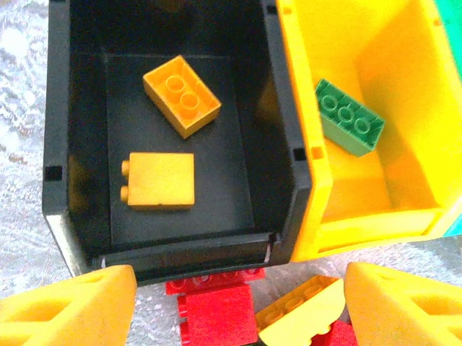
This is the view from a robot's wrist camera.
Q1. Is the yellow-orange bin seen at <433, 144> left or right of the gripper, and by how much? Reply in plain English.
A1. Looks like 5.4 inches right.

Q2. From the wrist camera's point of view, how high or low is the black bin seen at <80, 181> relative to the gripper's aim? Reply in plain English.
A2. 0.4 inches up in the wrist view.

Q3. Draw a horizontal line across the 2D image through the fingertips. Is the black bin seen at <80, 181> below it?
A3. No.

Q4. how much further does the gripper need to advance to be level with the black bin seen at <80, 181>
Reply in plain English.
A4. Around 1.9 inches to go.

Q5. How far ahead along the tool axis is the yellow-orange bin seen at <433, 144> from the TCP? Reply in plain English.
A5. Estimated 4.7 inches.

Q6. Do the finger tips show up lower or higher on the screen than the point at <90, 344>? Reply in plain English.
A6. In the frame, the finger tips appear higher than the point at <90, 344>.

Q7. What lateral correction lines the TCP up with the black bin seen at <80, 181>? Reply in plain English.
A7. 2.9 inches left, approximately.

